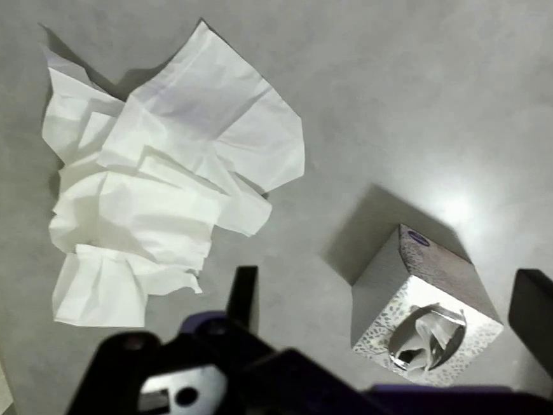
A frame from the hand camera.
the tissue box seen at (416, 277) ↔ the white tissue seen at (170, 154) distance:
31 cm
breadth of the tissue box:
16 cm
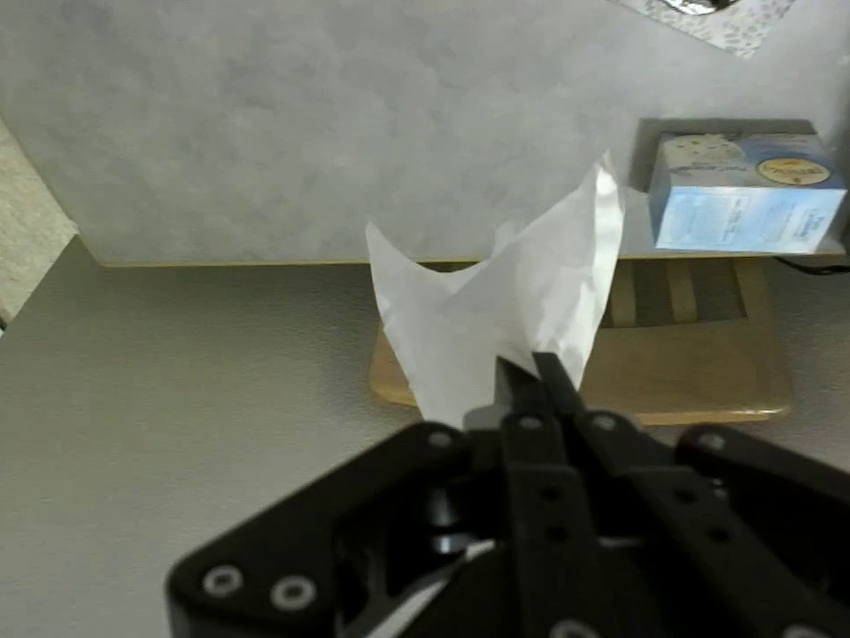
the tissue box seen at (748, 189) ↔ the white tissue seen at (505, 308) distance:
43 cm
